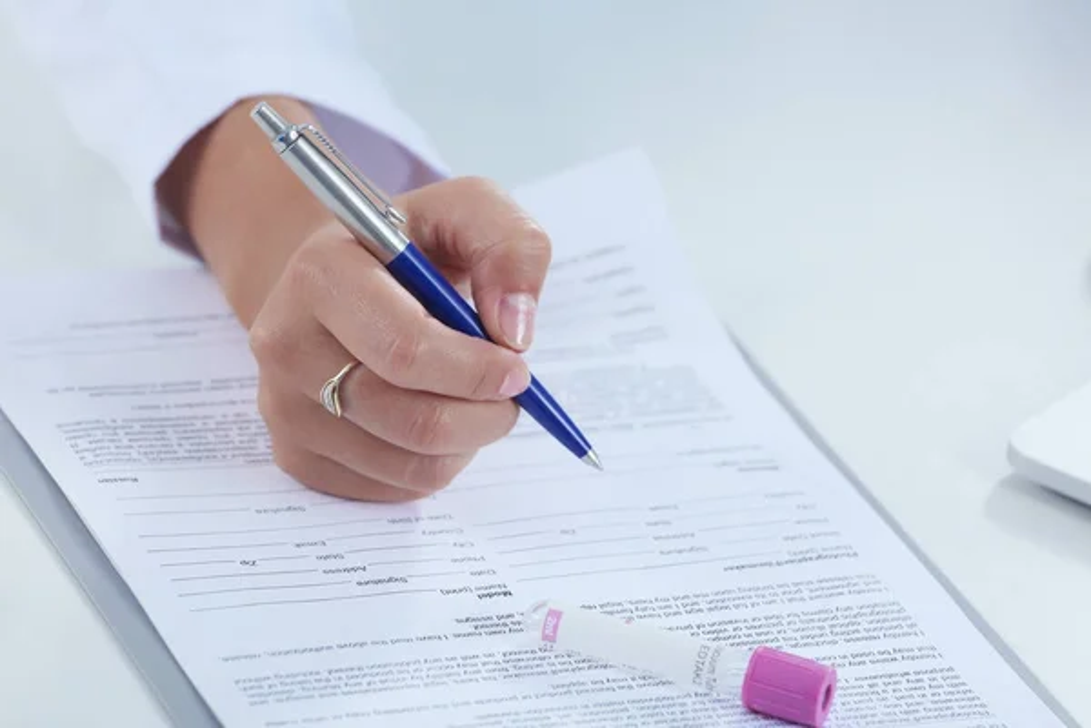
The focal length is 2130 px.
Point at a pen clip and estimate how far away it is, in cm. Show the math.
Pixel: (357, 177)
Endpoints: (306, 124), (402, 224)
Apparent size = √((402 - 306)² + (224 - 124)²) = 139 px
Real size ≈ 3.5 cm
Depth = focal length · real size / apparent size = 2130 · 3.5 / 139 = 53.6 cm
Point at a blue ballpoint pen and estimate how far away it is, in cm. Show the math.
Pixel: (400, 252)
Endpoints: (262, 102), (600, 466)
Apparent size = √((600 - 262)² + (466 - 102)²) = 497 px
Real size ≈ 12.3 cm
Depth = focal length · real size / apparent size = 2130 · 12.3 / 497 = 52.7 cm
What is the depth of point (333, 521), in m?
0.56
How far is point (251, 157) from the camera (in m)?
0.66
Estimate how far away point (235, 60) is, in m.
0.67
